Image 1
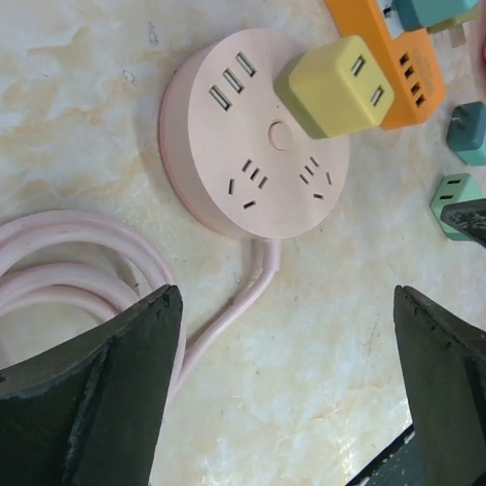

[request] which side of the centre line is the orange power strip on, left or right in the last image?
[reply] right
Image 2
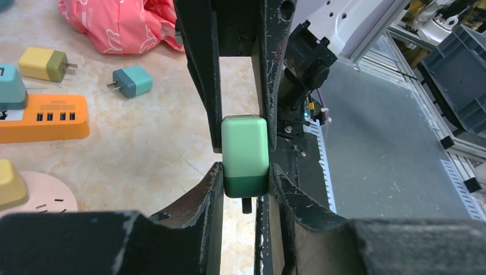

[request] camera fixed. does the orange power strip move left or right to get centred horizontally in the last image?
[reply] right
